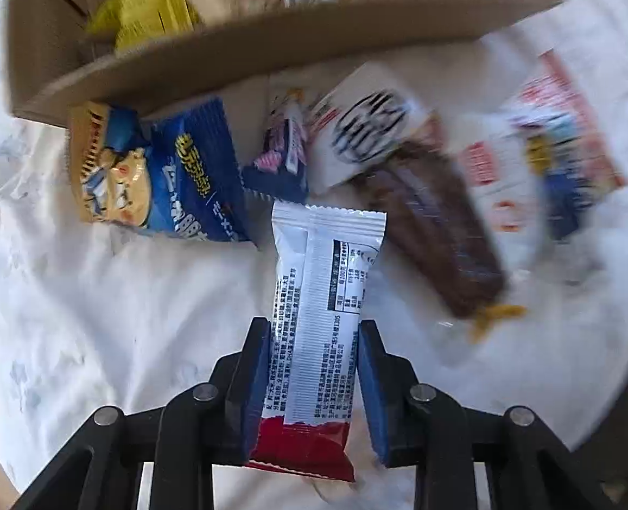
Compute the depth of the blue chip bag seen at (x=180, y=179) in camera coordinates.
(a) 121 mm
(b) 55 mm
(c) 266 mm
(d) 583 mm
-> (a)
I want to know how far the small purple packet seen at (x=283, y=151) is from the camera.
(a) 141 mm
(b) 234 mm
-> (a)
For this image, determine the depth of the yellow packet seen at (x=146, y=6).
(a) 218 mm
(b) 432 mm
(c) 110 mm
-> (c)
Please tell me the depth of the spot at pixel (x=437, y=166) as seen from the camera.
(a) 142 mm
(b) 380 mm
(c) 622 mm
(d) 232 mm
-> (a)
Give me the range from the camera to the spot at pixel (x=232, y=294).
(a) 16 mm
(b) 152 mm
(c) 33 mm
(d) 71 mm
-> (b)
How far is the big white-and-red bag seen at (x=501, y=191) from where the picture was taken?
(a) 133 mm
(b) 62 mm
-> (a)
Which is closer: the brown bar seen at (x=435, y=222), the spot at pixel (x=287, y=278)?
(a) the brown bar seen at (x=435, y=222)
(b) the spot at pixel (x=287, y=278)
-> (b)
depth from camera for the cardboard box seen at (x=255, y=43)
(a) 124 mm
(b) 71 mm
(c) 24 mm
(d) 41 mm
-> (a)
